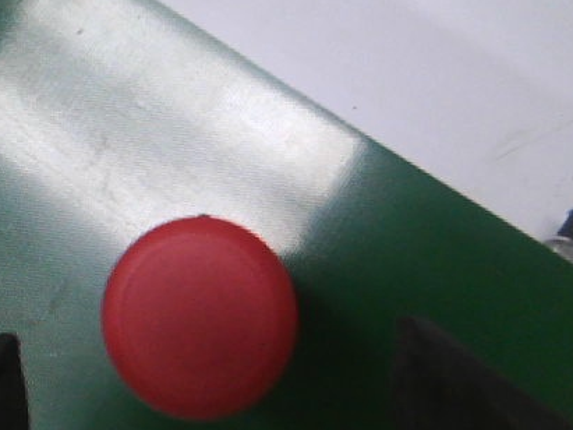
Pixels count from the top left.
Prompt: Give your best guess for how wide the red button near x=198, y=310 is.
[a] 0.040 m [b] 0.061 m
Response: [a]

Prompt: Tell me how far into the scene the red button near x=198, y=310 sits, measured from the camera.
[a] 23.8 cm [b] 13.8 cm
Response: [b]

